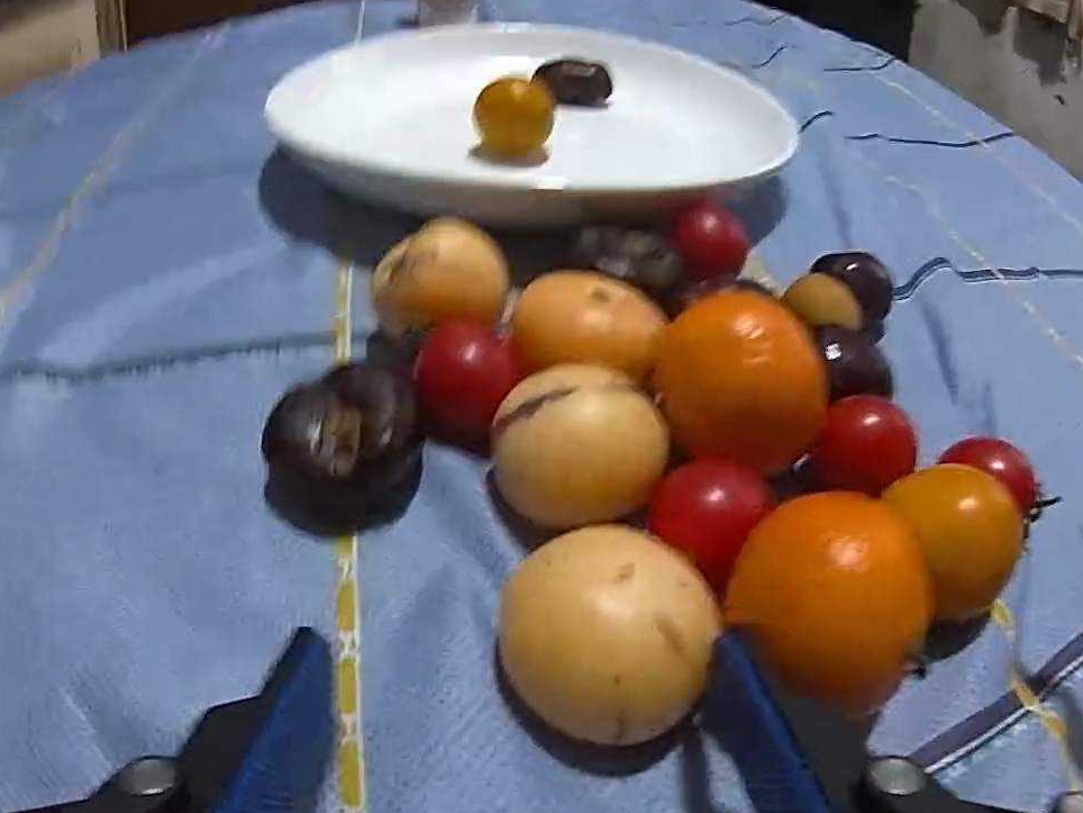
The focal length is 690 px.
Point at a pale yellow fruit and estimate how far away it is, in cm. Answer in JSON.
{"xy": [580, 444], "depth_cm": 15.1}
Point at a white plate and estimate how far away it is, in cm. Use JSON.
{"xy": [373, 115], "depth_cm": 32.6}
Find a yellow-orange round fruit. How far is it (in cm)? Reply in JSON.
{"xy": [736, 373], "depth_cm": 15.0}
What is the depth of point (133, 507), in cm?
16.8
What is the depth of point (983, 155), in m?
0.389
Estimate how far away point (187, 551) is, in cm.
15.9
